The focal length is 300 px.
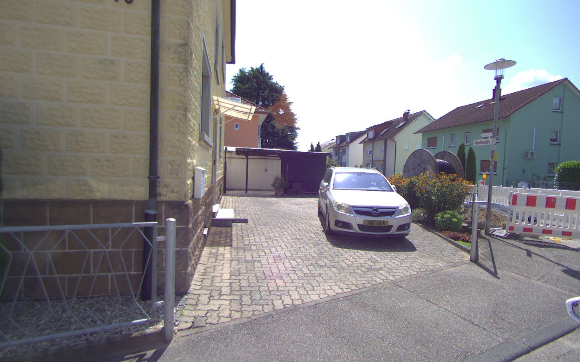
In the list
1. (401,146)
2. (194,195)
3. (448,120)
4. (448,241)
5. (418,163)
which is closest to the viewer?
(194,195)

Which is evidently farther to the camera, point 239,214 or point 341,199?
point 239,214

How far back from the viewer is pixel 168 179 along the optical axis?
10.4 ft

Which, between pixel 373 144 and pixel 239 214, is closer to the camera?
pixel 239 214

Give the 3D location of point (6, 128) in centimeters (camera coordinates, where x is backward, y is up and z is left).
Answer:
(-286, 51, 274)

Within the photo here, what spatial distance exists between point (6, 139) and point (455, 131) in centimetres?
3461

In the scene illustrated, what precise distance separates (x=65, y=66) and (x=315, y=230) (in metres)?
5.04

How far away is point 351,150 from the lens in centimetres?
5964

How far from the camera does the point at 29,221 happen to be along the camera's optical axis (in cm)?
287

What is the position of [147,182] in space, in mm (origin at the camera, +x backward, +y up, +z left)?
(-3090, 4, 1507)

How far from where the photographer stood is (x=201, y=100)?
19.4 ft

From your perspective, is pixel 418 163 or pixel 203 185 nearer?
pixel 203 185

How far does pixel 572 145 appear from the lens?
87.6ft

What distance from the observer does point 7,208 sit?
2834 mm

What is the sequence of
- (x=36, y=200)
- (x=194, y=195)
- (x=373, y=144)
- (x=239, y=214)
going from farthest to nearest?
(x=373, y=144) > (x=239, y=214) > (x=194, y=195) > (x=36, y=200)

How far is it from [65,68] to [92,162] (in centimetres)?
91

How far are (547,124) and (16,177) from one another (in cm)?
3451

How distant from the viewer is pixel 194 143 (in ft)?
14.2

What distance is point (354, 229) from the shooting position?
5.83m

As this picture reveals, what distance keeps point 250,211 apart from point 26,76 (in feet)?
21.6

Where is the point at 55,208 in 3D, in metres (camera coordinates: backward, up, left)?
(-2.91, -0.24, 2.31)

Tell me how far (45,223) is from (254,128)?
2847 cm

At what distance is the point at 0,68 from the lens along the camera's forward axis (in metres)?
2.81
